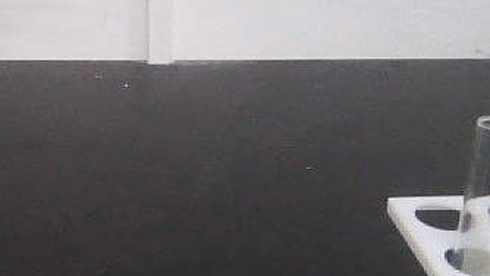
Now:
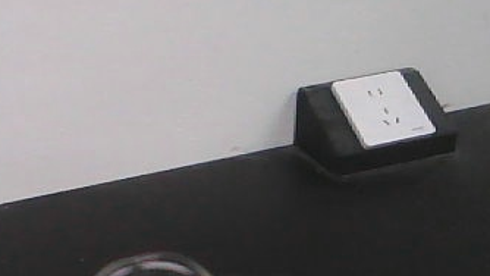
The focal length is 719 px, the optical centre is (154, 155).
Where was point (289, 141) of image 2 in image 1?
out of view
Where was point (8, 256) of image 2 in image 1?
[252, 90]
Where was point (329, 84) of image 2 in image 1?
out of view
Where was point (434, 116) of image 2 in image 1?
out of view
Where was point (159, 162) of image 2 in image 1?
[399, 50]
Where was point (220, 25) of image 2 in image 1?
out of view
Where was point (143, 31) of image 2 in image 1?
out of view
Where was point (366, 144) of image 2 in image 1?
out of view
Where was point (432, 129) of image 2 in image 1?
out of view
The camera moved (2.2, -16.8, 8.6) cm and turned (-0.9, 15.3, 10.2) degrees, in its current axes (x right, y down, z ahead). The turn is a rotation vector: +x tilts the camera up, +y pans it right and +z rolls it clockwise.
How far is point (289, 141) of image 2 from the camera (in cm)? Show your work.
Match in image 1: out of view, so can't triangulate
Depth ≈ 82.6 cm
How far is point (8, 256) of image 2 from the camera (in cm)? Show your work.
Match in image 1: (252, 90)
Lens distortion: small
Without the rotation = (252, 90) rotated by (0.9, -15.3, -10.2) degrees = (46, 79)
Parallax in y = 79 - 256 = -177 px
Pixels from centre = 79 - 155 = -76 px
Depth = (focal length × move down - pixels from centre × move ahead) / parallax = (719 × (-16.8) - (-76) × 8.6) / (-177) = (-12079.2 - (-653.6)) / (-177) = -11425.6 / (-177) = 64.6 cm
